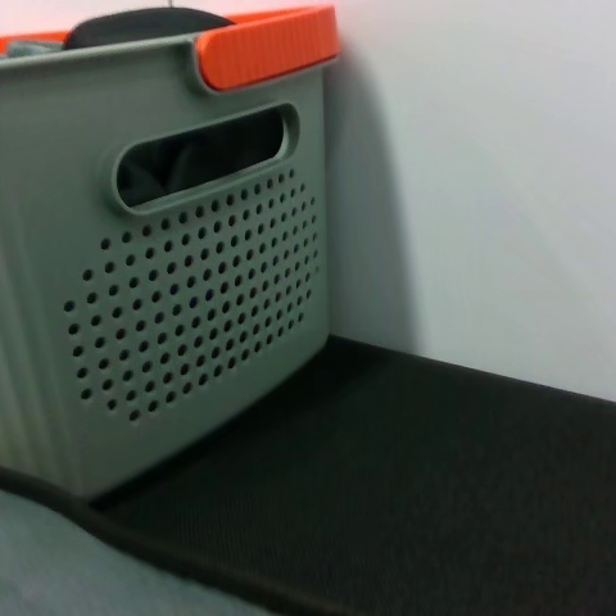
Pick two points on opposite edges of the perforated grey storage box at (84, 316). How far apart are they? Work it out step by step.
Physical span ~ 18.1 cm
Opposite edges: (78, 52), (89, 494)
Apparent span = sqrt((89 - 78)**2 + (494 - 52)**2) = 442 px
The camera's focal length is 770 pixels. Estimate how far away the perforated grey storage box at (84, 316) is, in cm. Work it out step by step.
Depth = focal length * physical span / apparent span = 770 * 18.1 / 442 = 31.5 cm
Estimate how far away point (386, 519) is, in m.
0.319
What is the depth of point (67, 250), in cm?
29.3
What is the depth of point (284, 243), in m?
0.393
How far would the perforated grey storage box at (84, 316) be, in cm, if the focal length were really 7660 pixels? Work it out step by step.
Depth = focal length * physical span / apparent span = 7660 * 18.1 / 442 = 313.7 cm
